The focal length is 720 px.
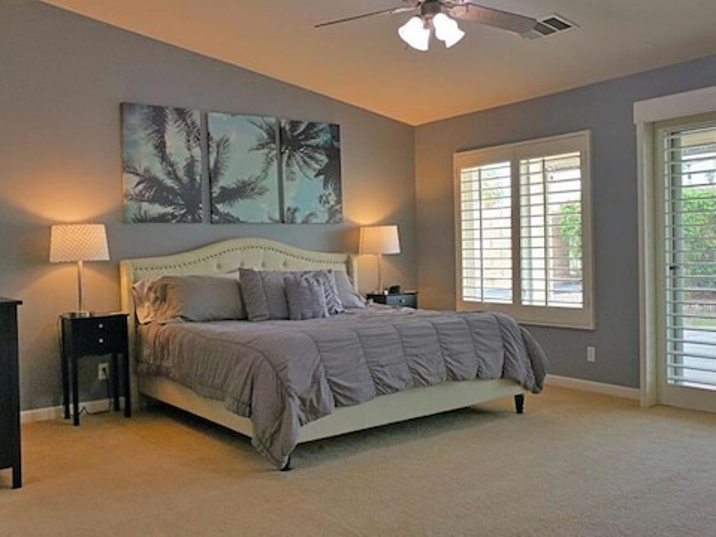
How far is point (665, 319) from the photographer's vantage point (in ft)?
16.9

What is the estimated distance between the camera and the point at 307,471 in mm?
3923

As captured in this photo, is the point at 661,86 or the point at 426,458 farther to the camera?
the point at 661,86

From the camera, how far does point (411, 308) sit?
623 cm

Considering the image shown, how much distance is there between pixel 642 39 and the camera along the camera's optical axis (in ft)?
15.4

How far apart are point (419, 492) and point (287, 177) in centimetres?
374

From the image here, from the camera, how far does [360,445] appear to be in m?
4.41

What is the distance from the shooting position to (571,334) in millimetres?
5873

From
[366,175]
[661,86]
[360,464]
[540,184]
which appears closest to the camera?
[360,464]

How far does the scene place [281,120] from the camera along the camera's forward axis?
258 inches

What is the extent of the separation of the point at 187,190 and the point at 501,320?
9.26 ft

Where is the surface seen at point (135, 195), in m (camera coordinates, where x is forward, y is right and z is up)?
(5.84, -1.76, 0.58)

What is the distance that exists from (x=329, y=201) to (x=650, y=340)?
3147 mm

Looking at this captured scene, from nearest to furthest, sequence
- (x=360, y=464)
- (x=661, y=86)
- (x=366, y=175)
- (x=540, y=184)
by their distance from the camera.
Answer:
(x=360, y=464)
(x=661, y=86)
(x=540, y=184)
(x=366, y=175)

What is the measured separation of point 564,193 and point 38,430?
170 inches

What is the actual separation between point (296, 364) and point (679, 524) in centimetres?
204

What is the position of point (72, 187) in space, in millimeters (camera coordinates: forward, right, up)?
(5610, -2151, 610)

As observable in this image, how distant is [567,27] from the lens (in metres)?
4.70

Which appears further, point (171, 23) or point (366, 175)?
point (366, 175)

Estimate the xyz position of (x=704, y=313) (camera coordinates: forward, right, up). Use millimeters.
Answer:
(4819, 2382, -308)

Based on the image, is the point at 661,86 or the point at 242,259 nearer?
the point at 661,86

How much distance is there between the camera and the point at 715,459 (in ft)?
12.6

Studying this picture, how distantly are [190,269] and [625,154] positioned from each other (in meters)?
3.56
